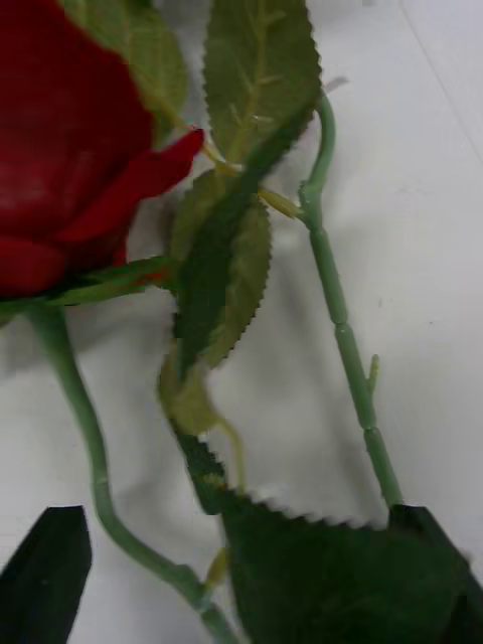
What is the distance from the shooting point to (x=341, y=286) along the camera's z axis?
134 millimetres

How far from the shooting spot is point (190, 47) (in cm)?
13.1

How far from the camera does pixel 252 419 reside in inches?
5.09

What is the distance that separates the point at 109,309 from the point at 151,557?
8.0cm

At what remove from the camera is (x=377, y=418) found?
134 millimetres

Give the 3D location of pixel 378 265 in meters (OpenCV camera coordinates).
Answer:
(0.048, -0.020, 0.136)

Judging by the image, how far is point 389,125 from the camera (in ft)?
0.452

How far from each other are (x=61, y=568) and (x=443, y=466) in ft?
0.396

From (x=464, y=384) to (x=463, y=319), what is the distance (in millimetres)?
23

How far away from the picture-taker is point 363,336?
13.4 cm

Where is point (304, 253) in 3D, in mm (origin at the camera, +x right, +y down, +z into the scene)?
(22, -23, 133)

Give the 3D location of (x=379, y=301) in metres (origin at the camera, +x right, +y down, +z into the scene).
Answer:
(0.048, -0.007, 0.135)

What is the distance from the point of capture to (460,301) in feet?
0.454

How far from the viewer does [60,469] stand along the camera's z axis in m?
0.123

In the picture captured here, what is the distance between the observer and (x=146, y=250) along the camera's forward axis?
12.8 cm

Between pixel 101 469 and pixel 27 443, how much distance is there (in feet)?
0.082

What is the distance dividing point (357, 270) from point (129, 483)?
10.3cm

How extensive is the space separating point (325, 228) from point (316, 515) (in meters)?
0.096
